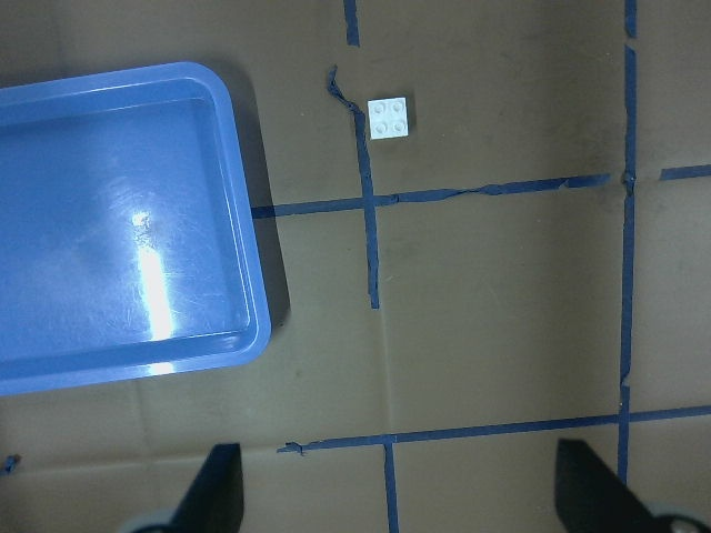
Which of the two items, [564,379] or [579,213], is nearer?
[579,213]

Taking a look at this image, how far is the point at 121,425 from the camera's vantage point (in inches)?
20.24

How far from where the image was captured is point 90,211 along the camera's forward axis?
1.536 ft

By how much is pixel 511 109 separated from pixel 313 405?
33.6cm

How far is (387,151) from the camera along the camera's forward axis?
0.46 m

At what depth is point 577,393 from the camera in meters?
0.51

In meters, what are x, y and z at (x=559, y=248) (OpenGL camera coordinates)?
(0.184, 0.014, -0.479)

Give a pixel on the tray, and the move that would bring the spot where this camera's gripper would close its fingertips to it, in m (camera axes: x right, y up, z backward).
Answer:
(247, 223), offset (-0.109, 0.094, -0.280)

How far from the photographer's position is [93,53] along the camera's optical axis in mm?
442

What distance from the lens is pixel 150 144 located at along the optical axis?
456 millimetres

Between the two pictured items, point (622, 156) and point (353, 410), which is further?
point (353, 410)

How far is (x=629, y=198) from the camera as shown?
0.47 metres

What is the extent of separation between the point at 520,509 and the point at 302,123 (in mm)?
447

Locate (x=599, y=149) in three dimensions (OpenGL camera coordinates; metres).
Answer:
(0.213, 0.102, -0.461)

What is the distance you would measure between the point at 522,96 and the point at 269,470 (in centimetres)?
43.6

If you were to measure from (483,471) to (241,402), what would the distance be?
0.26 metres

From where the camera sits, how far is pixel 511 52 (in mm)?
443

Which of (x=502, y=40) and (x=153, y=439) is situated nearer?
(x=502, y=40)
